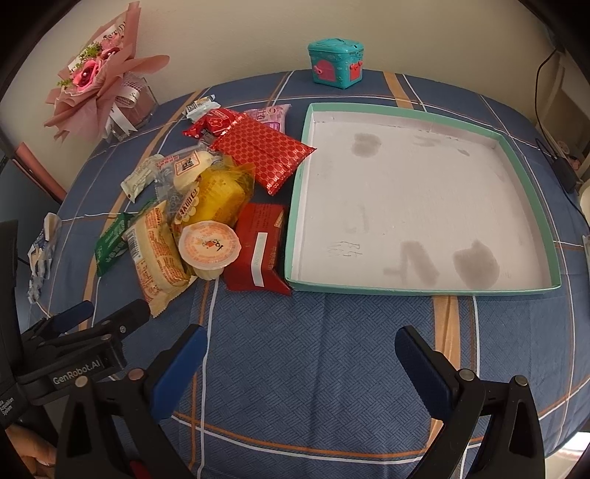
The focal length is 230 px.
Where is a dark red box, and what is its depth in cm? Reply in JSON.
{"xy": [260, 249], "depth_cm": 17.5}
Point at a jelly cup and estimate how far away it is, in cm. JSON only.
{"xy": [208, 248], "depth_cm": 15.9}
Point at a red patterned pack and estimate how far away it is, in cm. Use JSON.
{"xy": [264, 155], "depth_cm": 20.4}
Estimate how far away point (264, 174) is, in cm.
20.0
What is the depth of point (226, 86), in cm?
37.3
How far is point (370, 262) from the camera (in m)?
0.182
